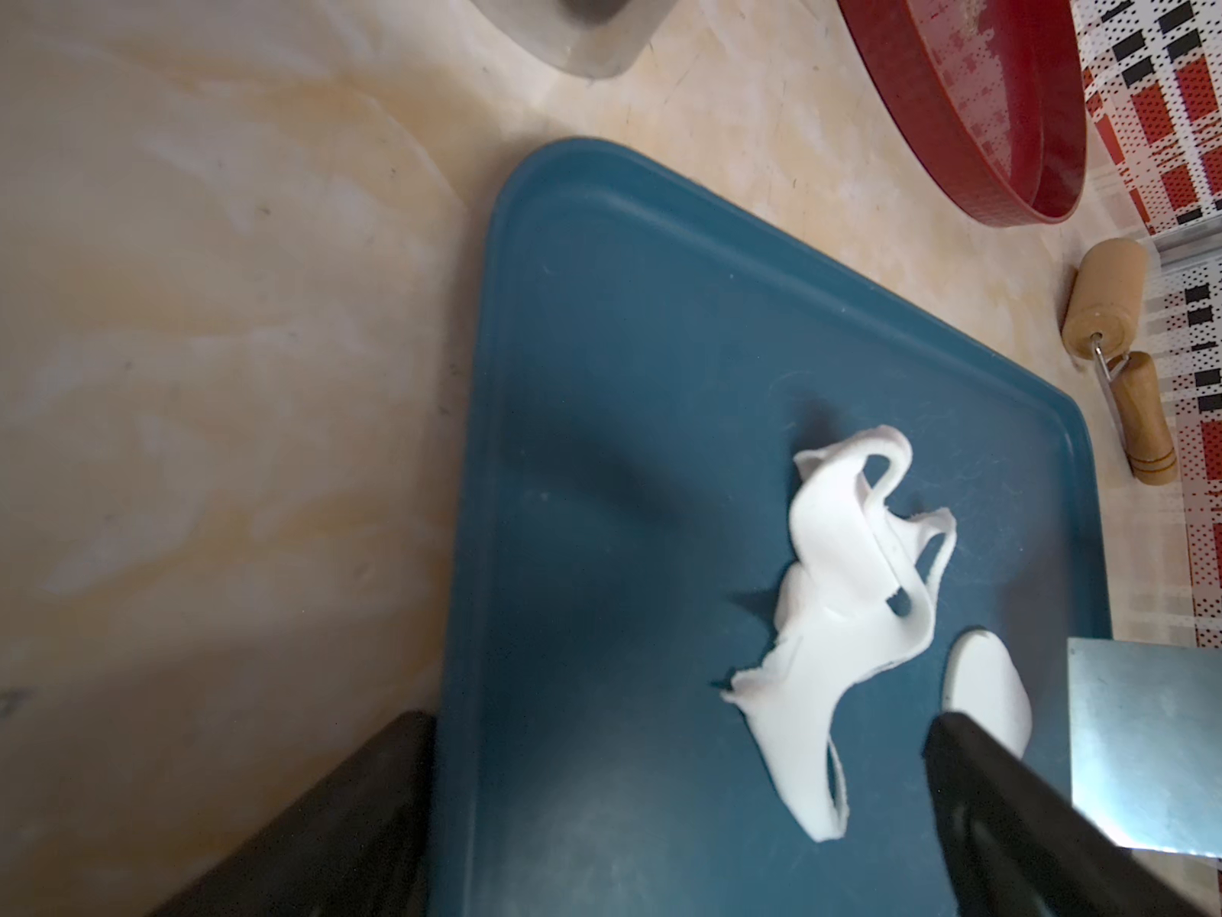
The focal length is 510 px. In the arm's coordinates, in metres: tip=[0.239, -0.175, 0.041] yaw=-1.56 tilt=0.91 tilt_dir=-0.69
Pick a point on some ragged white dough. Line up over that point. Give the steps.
Ragged white dough: pixel (840, 632)
Where the gripper would land: (607, 712)
Gap right in the image ~ 0.077 m
Gap up in the image ~ 0.009 m
Image right, in the arm's axes = (cos(yaw), sin(yaw)) = (cos(-1.56), sin(-1.56)) = (0.011, -1.000)
Image up, in the arm's axes = (-sin(yaw), cos(yaw)) = (1.000, 0.011)
Move = gap right * image right + gap up * image up = 0.077 * (0.011, -1.000) + 0.009 * (1.000, 0.011) = (0.010, -0.077) m
New position = tip + move = (0.239, -0.175) + (0.010, -0.077) = (0.249, -0.252) m
Distance to move = sqrt(0.010**2 + (-0.077)**2) = 0.078 m
Already lined up (within 0.02 m)? 0.078 >= 0.02, so no
